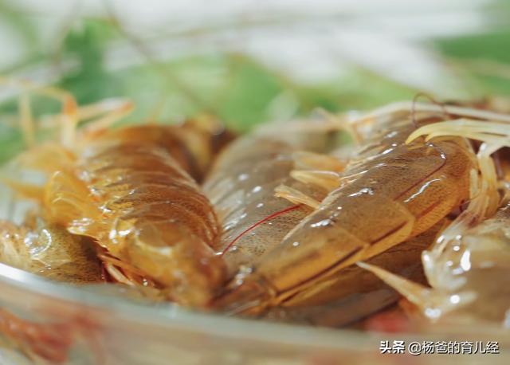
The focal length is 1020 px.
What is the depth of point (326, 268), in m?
0.254
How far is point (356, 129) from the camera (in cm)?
34.2
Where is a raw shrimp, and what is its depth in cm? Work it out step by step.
Location: (360, 214)
Edge pixels: (233, 310), (460, 138)
Size in pixels = sqrt((460 - 233)^2 + (310 - 138)^2) = 285 px
Actual size: about 7.5 cm
Distance = focal length * actual size / size in pixels = 1020 * 7.5 / 285 = 26.8 cm
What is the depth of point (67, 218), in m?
0.305
